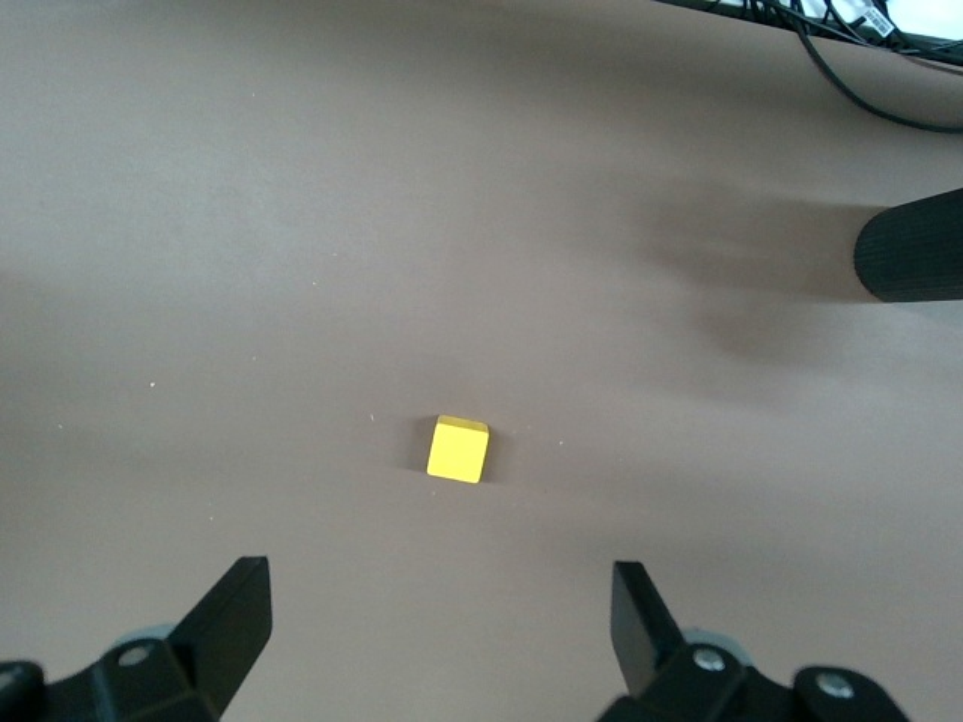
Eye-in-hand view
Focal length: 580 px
Q1. Moving forward 80 cm along where it's aimed, does the hand stay short of the block @ <458, 450>? Format: JSON
A1. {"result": false}

